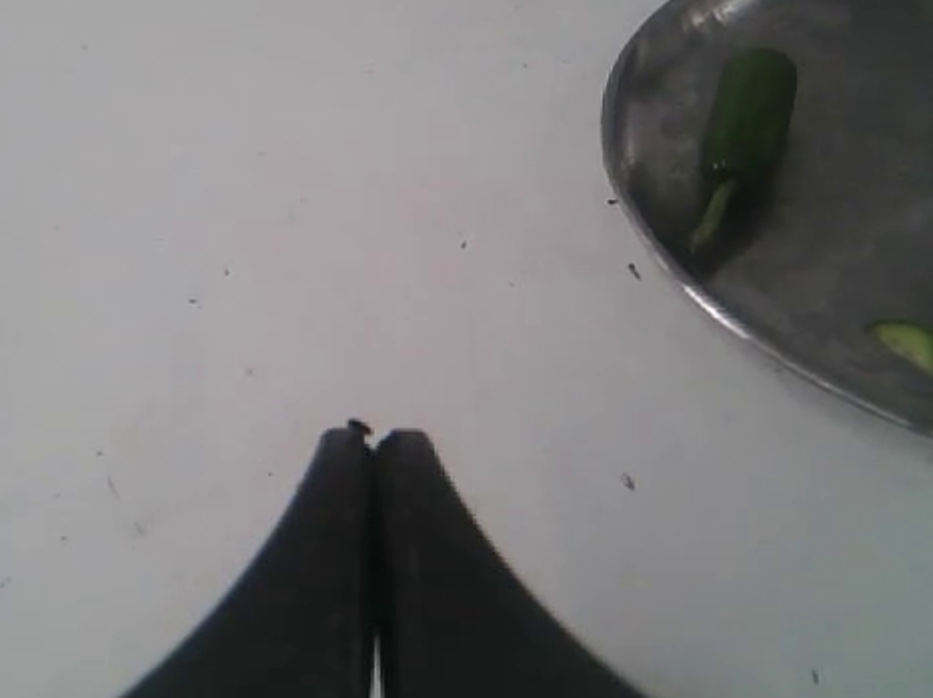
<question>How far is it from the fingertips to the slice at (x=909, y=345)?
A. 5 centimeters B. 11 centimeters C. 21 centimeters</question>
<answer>C. 21 centimeters</answer>
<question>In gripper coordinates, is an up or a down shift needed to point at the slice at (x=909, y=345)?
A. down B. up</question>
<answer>A. down</answer>
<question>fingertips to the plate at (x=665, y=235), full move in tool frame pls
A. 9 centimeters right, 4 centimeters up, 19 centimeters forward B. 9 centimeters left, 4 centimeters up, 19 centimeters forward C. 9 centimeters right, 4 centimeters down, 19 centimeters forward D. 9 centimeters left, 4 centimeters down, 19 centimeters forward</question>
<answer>C. 9 centimeters right, 4 centimeters down, 19 centimeters forward</answer>
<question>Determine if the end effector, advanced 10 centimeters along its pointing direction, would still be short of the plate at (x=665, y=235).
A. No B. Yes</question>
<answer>B. Yes</answer>
